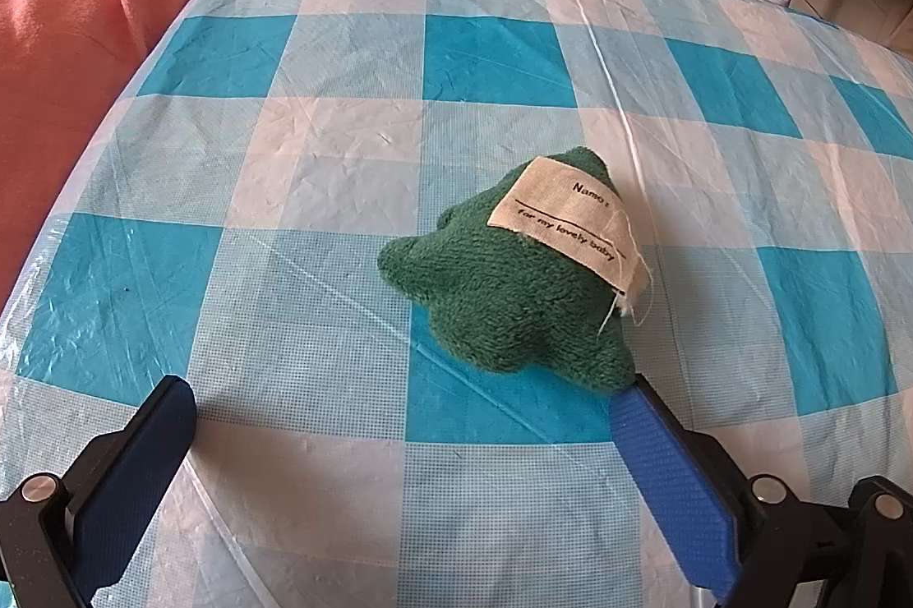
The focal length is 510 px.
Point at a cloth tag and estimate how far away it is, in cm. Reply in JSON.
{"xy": [555, 204], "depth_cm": 11.3}
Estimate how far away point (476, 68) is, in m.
0.179
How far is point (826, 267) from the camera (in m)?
0.126
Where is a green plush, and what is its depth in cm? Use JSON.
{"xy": [505, 301], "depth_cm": 9.8}
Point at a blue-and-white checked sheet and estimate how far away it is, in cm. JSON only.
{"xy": [400, 560], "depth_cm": 9.1}
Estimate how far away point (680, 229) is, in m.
0.137
